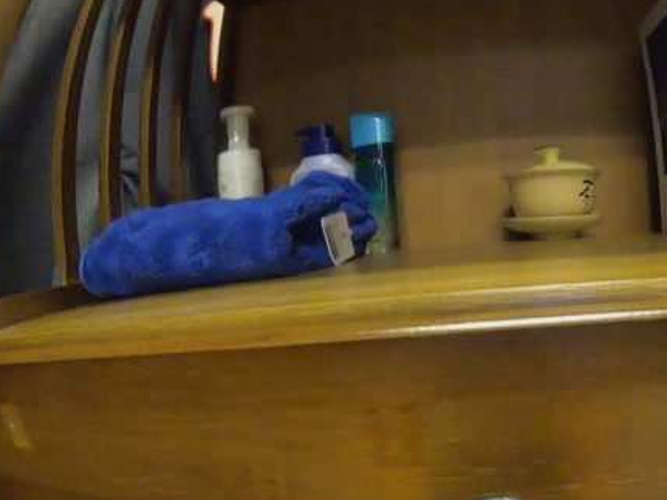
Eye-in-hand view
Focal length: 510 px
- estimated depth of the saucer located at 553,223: 39.0 centimeters
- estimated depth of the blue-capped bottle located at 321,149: 50.1 centimeters
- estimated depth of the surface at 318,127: 50.4 centimeters
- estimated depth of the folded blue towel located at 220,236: 29.6 centimeters
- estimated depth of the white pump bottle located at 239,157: 53.3 centimeters
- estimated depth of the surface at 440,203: 51.8 centimeters
